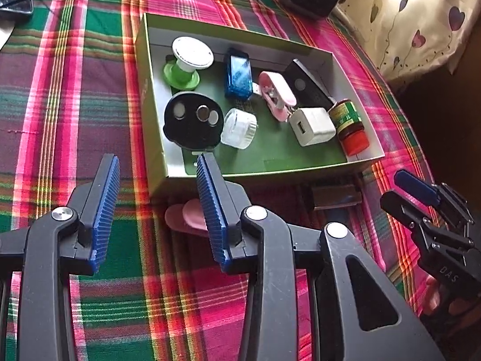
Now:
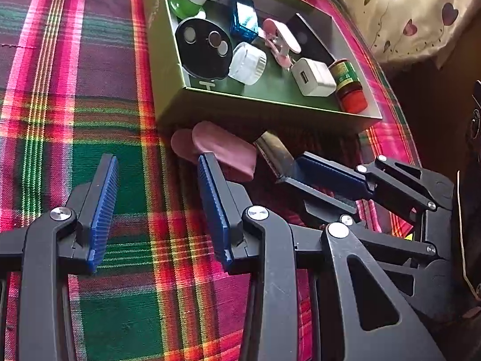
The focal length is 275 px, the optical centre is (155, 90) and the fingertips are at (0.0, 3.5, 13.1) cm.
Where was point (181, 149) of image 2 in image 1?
[174, 222]
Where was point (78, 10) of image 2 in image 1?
[75, 89]
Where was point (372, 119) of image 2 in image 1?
[374, 159]
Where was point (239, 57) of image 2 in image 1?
[230, 124]
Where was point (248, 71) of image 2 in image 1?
[239, 138]
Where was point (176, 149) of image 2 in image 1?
[169, 222]
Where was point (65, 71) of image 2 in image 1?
[66, 155]
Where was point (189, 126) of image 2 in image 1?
[182, 202]
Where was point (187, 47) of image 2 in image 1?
[176, 123]
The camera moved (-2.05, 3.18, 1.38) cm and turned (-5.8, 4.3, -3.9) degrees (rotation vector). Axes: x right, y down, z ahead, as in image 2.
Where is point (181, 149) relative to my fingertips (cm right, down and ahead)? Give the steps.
In image 1: (174, 222)
Lens distortion: too large to triangulate
Depth by eye ≈ 14.4 cm
Right of the camera = (x - centre x) * depth / focal length = (181 - 155) * 14.4 / 275 = 1.4 cm
Down from the camera = (y - centre y) * depth / focal length = (149 - 90) * 14.4 / 275 = 3.1 cm
Offset = (right, down, depth) - fingertips = (1.4, 3.1, 14.4) - (0.0, 3.5, 13.1) = (1.4, -0.4, 1.3) cm
Between the fingers? maybe
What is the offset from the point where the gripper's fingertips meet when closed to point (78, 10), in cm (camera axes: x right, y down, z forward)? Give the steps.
In image 1: (75, 89)
Lens distortion: too large to triangulate
Depth by eye ≈ 18.5 cm
Right of the camera ≈ -5.5 cm
Down from the camera ≈ -5.7 cm
Offset = (right, down, depth) - fingertips = (-5.5, -5.7, 18.5) - (0.0, 3.5, 13.1) = (-5.5, -9.2, 5.4) cm
Between the fingers? no
